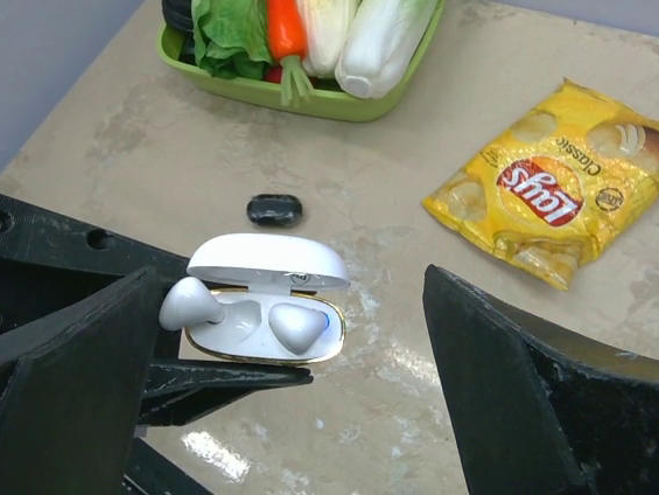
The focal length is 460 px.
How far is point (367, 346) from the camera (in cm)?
47.4
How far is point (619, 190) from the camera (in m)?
0.459
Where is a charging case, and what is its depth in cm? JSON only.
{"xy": [271, 270], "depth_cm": 14.2}
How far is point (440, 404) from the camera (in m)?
0.439
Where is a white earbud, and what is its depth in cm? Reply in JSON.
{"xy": [296, 326], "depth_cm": 14.6}
